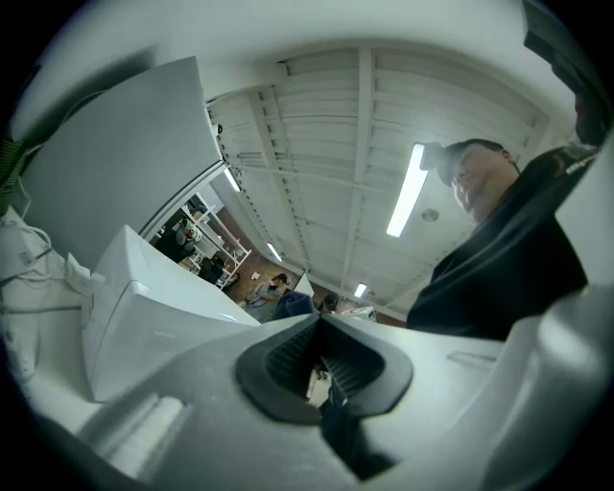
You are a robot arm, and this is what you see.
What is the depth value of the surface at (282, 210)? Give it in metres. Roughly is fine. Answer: 3.06 metres.
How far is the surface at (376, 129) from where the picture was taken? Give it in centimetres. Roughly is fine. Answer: 125 centimetres.
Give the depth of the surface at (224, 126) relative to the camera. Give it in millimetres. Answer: 2036 millimetres.
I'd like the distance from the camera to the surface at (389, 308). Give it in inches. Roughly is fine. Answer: 181 inches.
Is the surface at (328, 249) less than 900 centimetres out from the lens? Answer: Yes.
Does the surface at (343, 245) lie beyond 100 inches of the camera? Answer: Yes.
